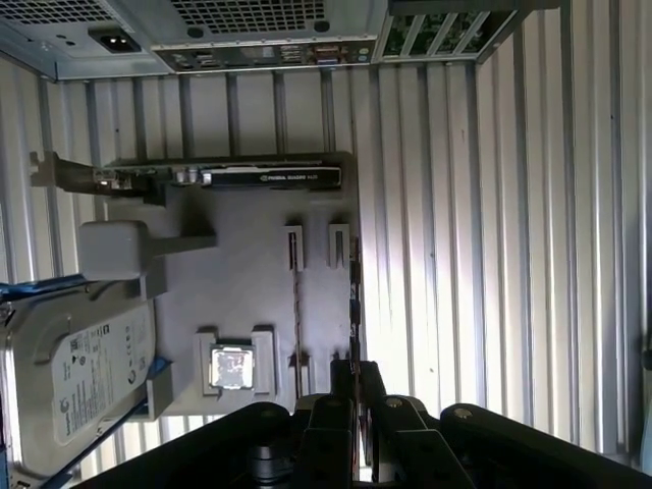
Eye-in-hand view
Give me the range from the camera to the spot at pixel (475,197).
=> 333 mm
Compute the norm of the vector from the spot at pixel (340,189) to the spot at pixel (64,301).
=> 206 mm
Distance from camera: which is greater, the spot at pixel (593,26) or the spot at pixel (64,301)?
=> The spot at pixel (593,26)
